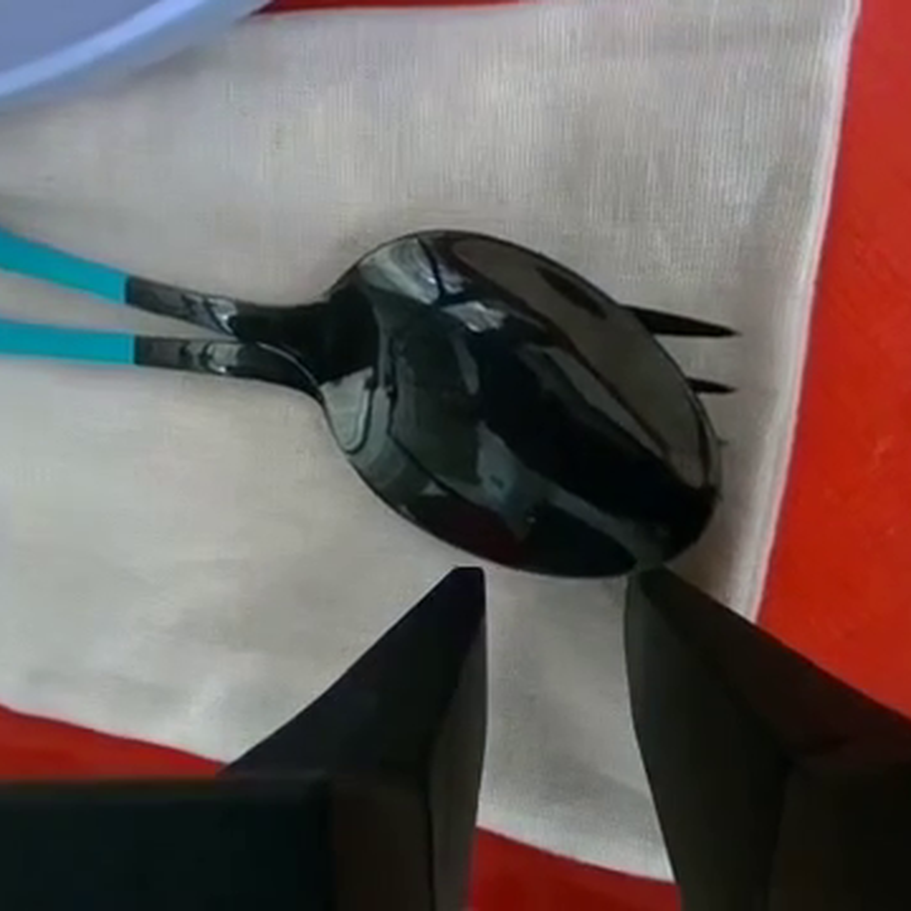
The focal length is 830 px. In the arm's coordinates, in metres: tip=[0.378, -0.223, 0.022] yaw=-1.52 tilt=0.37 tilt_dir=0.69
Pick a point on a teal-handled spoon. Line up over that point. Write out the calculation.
Teal-handled spoon: pixel (522, 433)
Where the gripper would land: (557, 587)
Gap right in the image ≈ -0.004 m
Gap up in the image ≈ 0.021 m
Image right, in the arm's axes = (cos(yaw), sin(yaw)) = (cos(-1.52), sin(-1.52)) = (0.051, -0.999)
Image up, in the arm's axes = (-sin(yaw), cos(yaw)) = (0.999, 0.051)
Move = gap right × image right + gap up × image up = -0.004 × (0.051, -0.999) + 0.021 × (0.999, 0.051) = (0.021, 0.005) m
Target = tip + move = (0.378, -0.223) + (0.021, 0.005) = (0.399, -0.218) m
Length of the move = √(0.021² + 0.005²) = 0.022 m
Lined up before moving (within 0.02 m)? 0.022 ≥ 0.02, so no
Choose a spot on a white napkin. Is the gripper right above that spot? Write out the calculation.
White napkin: pixel (31, 520)
Where the gripper would land: (557, 587)
Gap right in the image ≈ -0.092 m
Gap up in the image ≈ 0.006 m
Image right, in the arm's axes = (cos(yaw), sin(yaw)) = (cos(-1.52), sin(-1.52)) = (0.051, -0.999)
Image up, in the arm's axes = (-sin(yaw), cos(yaw)) = (0.999, 0.051)
Move = gap right × image right + gap up × image up = -0.092 × (0.051, -0.999) + 0.006 × (0.999, 0.051) = (0.001, 0.092) m
Target = tip + move = (0.378, -0.223) + (0.001, 0.092) = (0.379, -0.131) m
Length of the move = √(0.001² + 0.092²) = 0.092 m
Lined up (within 0.02 m)? 0.092 ≥ 0.02, so no
